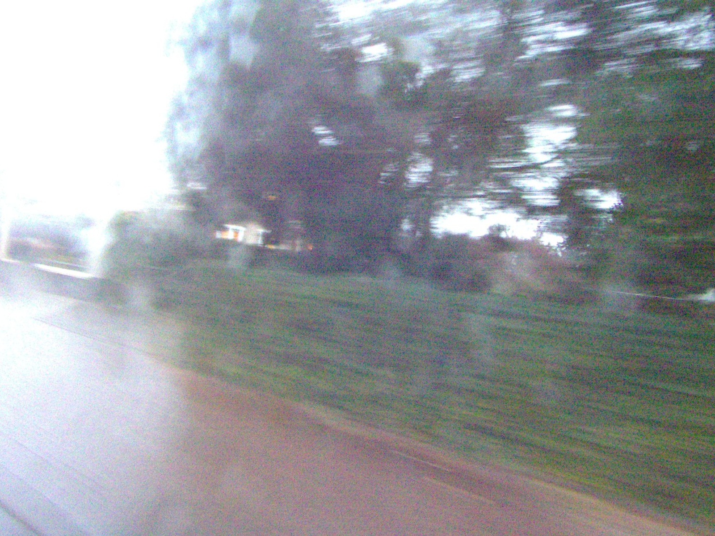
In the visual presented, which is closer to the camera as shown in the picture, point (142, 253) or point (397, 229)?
point (397, 229)

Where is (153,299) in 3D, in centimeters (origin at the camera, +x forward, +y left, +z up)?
(1085, 512, -75)

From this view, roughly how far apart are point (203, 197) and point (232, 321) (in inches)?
182

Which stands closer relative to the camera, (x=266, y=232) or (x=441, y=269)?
(x=441, y=269)

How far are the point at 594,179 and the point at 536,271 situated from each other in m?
6.36

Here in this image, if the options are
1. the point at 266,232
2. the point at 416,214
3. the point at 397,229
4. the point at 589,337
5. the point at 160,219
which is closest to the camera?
the point at 589,337

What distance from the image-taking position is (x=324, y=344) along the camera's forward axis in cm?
425

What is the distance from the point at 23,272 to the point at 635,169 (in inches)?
561

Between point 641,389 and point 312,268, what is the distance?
3507 millimetres

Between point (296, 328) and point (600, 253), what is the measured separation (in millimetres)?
6821

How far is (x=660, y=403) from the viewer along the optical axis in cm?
309

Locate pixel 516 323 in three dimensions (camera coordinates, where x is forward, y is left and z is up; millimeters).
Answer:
(3544, -1254, -422)

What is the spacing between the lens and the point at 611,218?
3.33m

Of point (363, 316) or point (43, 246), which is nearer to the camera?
point (363, 316)

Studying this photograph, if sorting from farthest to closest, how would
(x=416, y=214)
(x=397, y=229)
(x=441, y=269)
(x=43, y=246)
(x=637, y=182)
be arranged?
(x=43, y=246), (x=441, y=269), (x=416, y=214), (x=397, y=229), (x=637, y=182)

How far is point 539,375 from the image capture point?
3354 mm

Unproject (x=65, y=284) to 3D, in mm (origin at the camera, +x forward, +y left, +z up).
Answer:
(10449, 7127, -393)

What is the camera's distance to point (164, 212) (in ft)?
43.2

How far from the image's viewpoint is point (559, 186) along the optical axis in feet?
10.0

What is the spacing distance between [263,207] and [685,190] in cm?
837

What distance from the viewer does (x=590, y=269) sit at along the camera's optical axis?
877cm

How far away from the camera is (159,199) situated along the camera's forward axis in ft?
42.5

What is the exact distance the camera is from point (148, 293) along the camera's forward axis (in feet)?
34.0
